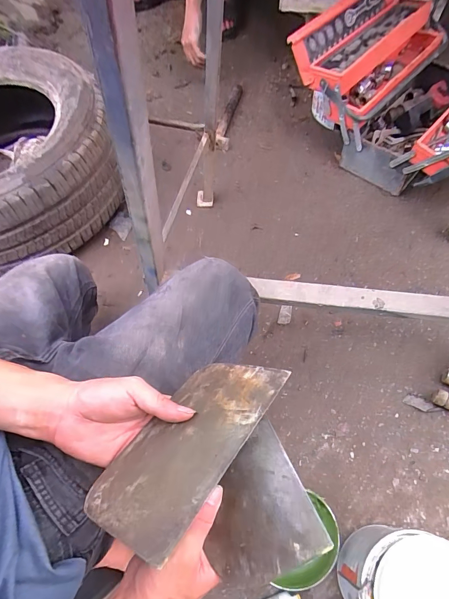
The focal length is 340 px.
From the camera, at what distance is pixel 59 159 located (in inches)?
32.71

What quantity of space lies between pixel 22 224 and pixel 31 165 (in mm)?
121

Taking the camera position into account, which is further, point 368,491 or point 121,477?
point 368,491

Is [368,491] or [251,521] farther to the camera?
[368,491]

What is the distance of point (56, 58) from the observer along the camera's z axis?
1033 mm

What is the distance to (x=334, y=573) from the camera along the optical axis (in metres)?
0.501

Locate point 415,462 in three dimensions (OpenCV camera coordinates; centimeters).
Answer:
(38.2, 32.7, 59.3)

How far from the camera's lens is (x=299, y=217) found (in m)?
0.979

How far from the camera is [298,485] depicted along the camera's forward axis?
0.270 meters

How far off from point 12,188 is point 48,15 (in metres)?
1.127

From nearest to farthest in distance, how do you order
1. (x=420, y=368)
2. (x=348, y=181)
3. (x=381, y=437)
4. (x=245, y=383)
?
(x=245, y=383), (x=381, y=437), (x=420, y=368), (x=348, y=181)

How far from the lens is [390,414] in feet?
2.134

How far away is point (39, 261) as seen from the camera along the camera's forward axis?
0.688m

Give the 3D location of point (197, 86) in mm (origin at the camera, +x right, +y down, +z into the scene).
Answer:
(-74, -709, 1379)

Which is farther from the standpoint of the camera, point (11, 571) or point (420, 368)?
point (420, 368)

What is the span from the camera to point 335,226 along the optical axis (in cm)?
94.7

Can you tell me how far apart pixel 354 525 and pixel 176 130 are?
47.34 inches

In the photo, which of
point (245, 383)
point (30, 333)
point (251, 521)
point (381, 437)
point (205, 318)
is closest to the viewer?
point (251, 521)

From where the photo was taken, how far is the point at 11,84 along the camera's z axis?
3.517ft

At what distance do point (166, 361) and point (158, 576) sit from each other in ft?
0.734

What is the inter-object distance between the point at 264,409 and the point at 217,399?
0.179 ft

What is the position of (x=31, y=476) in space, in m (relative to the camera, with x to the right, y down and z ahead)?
(-0.198, 0.189, 0.351)

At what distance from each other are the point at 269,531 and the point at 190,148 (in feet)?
3.707
